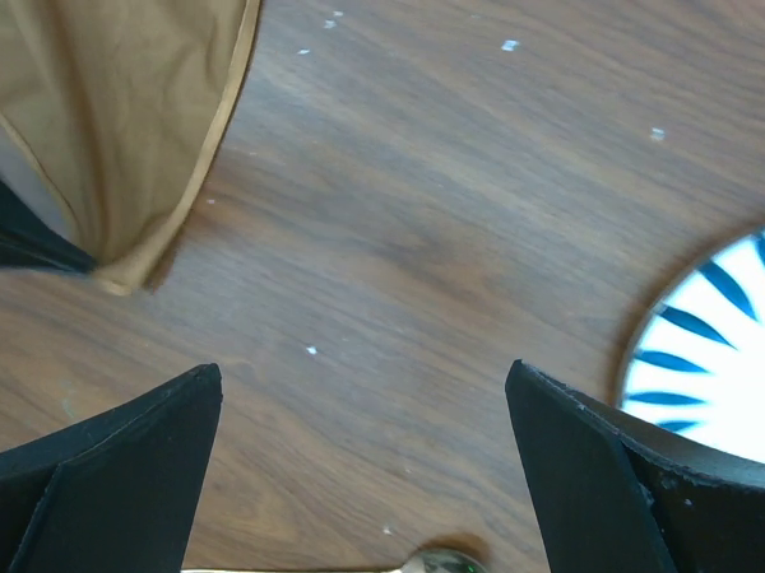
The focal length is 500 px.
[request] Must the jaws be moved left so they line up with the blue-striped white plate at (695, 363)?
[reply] No
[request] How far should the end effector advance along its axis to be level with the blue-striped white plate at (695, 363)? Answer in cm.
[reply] ~6.2 cm
